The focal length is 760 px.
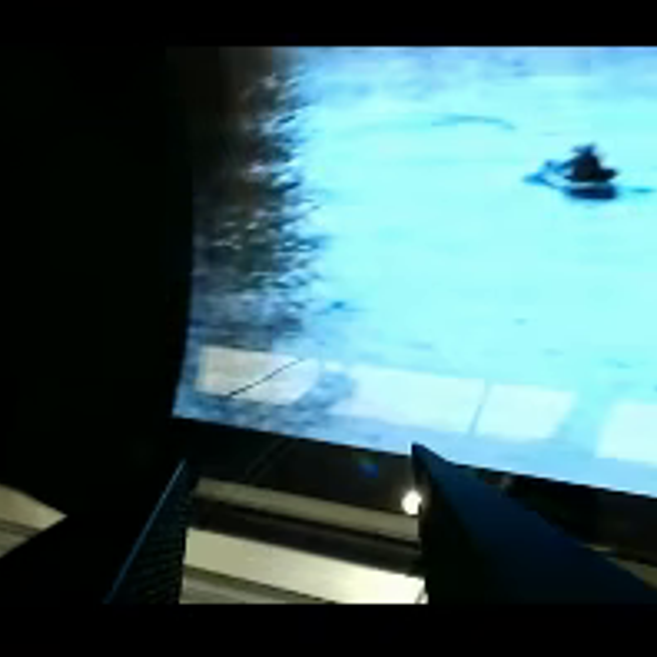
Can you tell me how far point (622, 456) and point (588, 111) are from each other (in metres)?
0.112

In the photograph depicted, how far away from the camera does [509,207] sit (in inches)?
9.80

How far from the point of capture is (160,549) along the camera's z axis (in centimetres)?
13.2

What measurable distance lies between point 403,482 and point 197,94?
0.160m

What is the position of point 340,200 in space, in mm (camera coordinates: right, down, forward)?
(4, -44, 263)

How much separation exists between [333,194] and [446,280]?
0.048m

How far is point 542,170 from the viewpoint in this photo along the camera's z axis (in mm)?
244

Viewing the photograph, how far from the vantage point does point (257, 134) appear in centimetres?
26.5

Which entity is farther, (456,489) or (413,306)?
(413,306)

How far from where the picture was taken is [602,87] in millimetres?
234

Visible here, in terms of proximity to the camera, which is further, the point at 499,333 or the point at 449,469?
the point at 499,333

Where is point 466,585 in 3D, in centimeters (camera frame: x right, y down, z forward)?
(2.3, 4.3, 12.8)

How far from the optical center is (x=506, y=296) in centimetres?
25.7

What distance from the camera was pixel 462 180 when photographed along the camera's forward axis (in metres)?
0.251

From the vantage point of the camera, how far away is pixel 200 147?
0.271 meters

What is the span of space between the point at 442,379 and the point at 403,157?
0.078 metres

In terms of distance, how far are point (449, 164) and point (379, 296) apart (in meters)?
0.050

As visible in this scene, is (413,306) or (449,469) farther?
(413,306)

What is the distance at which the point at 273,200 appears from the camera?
0.885 ft

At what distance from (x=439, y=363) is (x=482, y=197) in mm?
59

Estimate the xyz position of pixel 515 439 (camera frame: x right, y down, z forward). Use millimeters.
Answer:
(65, 39, 270)
